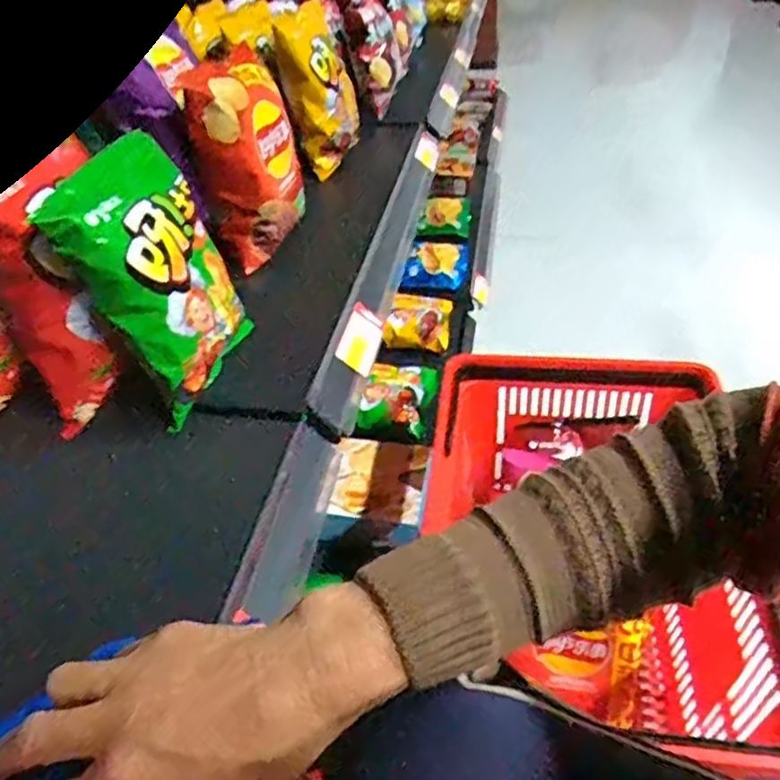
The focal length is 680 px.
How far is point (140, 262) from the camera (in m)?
0.511
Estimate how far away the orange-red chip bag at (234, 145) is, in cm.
73.4
